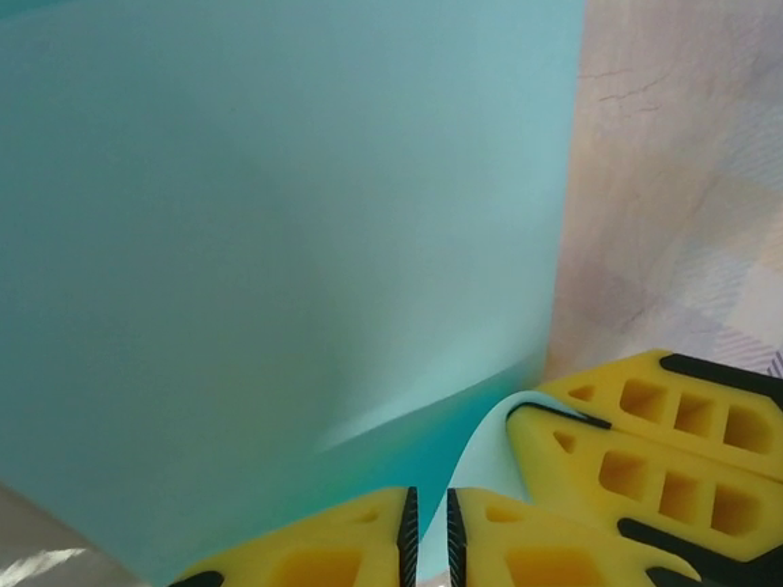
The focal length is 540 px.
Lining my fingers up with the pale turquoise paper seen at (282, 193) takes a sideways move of 0.7 inches to the left.
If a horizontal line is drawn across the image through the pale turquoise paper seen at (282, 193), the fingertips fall below it.
